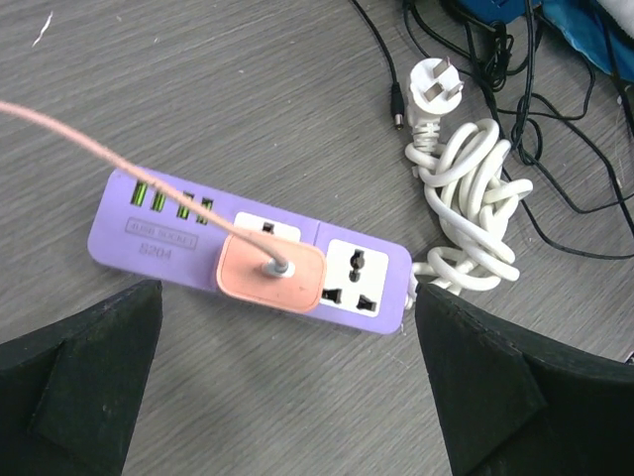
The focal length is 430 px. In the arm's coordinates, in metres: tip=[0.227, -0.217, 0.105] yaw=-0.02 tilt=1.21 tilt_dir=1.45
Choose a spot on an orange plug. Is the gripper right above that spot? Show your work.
Orange plug: pixel (290, 293)
Going straight down, the gripper lands at: (277, 300)
Gap right in the image ≈ 0.005 m
Gap up in the image ≈ 0.003 m
Image right, in the arm's axes = (cos(yaw), sin(yaw)) = (cos(-0.02), sin(-0.02)) = (1.000, -0.020)
Image up, in the arm's axes = (-sin(yaw), cos(yaw)) = (0.020, 1.000)
Move = gap right × image right + gap up × image up = 0.005 × (1.000, -0.020) + 0.003 × (0.020, 1.000) = (0.005, 0.003) m
Target = tip + move = (0.227, -0.217) + (0.005, 0.003) = (0.232, -0.214) m
Length of the move = √(0.005² + 0.003²) = 0.006 m
Lined up (within 0.02 m)? 0.006 < 0.02, so yes
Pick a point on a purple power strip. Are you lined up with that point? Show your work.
Purple power strip: pixel (151, 240)
Going straight down, the gripper lands at: (277, 300)
Gap right in the image ≈ -0.052 m
Gap up in the image ≈ 0.033 m
Image right, in the arm's axes = (cos(yaw), sin(yaw)) = (cos(-0.02), sin(-0.02)) = (1.000, -0.020)
Image up, in the arm's axes = (-sin(yaw), cos(yaw)) = (0.020, 1.000)
Move = gap right × image right + gap up × image up = -0.052 × (1.000, -0.020) + 0.033 × (0.020, 1.000) = (-0.051, 0.034) m
Target = tip + move = (0.227, -0.217) + (-0.051, 0.034) = (0.176, -0.183) m
Length of the move = √((-0.051)² + 0.034²) = 0.061 m
Lined up (within 0.02 m)? 0.061 ≥ 0.02, so no
